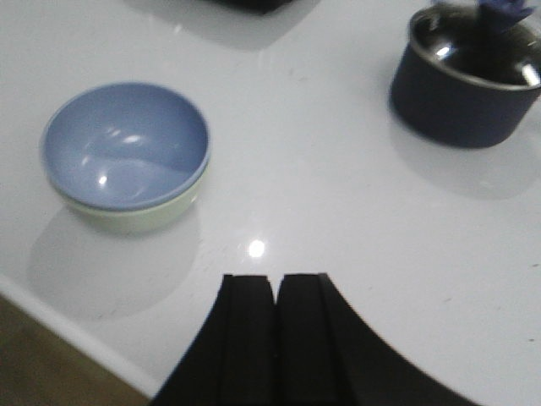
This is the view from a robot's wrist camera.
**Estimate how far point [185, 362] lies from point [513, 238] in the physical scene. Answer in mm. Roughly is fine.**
I'd say 424 millimeters.

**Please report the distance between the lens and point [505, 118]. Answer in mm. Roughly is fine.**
Looks like 470 millimeters.

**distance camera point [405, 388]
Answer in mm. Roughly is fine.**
It's roughly 71 millimeters from the lens.

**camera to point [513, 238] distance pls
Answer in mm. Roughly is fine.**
It's roughly 415 millimeters from the lens.

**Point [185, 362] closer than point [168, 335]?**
yes

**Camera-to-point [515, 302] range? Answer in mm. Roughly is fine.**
Maybe 367 millimeters.

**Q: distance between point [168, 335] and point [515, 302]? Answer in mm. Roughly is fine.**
Straight line: 296 millimeters.

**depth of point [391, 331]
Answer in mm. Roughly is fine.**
337 millimeters.

